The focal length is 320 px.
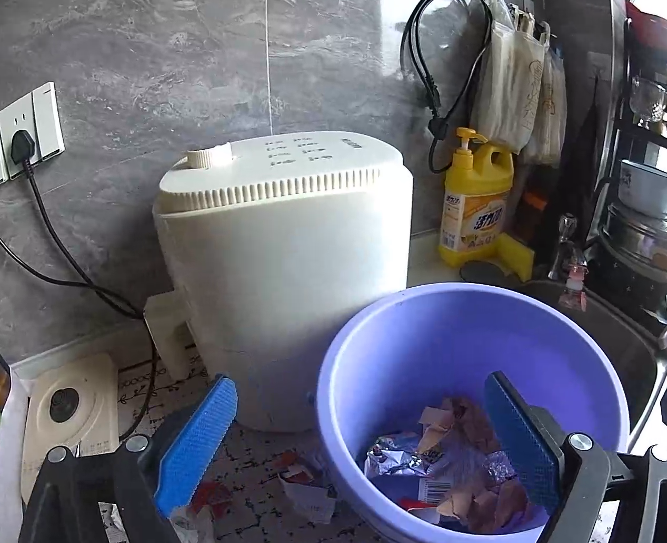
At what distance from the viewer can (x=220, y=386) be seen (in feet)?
0.329

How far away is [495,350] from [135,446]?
0.258 meters

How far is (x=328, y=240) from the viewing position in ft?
0.647

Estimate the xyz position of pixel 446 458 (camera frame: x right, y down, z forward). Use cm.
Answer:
(9.6, 16.2, 23.5)

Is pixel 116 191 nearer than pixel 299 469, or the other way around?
pixel 299 469

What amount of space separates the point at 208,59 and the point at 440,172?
1.222ft

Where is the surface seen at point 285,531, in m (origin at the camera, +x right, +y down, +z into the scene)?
(-0.048, 0.227, 0.216)

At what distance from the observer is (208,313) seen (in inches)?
8.60

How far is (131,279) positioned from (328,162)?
0.318m

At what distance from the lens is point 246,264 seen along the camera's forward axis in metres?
0.192

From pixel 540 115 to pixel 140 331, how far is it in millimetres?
739

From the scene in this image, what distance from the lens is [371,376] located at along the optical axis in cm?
22.7

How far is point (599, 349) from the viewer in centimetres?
16.3

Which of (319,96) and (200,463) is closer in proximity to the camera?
(200,463)

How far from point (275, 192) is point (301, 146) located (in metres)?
0.113

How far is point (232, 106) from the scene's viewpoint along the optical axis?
0.337 m

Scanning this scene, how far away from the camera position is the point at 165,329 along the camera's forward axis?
0.304 meters

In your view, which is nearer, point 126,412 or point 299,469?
point 299,469

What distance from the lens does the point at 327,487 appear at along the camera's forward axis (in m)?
0.219

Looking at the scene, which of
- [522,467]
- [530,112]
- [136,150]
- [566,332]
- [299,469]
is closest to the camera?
[522,467]

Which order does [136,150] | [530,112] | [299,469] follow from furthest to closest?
[530,112]
[136,150]
[299,469]

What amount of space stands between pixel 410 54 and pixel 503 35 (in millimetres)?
175

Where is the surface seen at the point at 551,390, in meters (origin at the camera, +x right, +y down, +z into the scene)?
(0.170, 0.092, 0.199)
